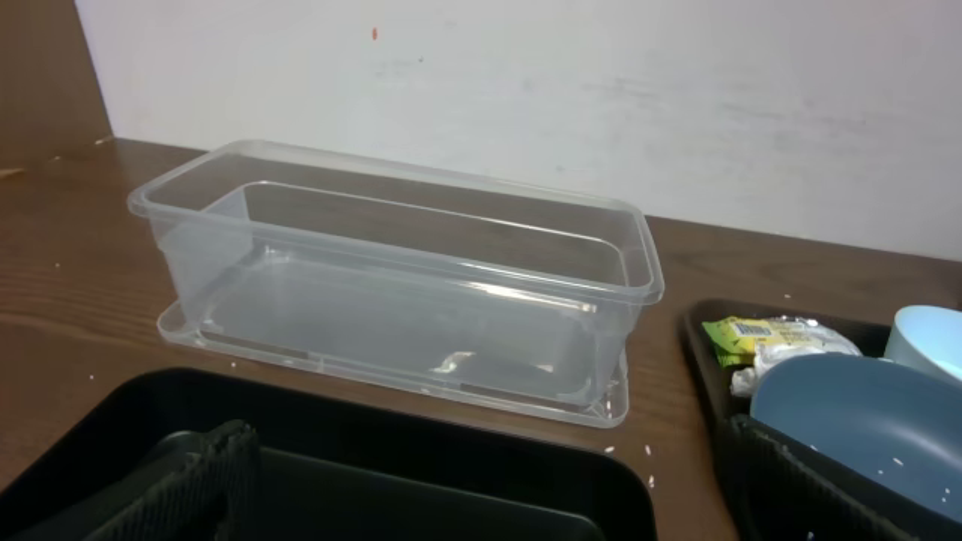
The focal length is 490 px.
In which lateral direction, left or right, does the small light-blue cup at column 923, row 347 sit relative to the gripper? Right.
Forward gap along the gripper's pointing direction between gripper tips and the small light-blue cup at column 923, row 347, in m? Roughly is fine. 0.21 m.
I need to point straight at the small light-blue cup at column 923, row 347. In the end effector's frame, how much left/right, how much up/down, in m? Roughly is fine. Right by 0.31 m, down by 0.13 m.
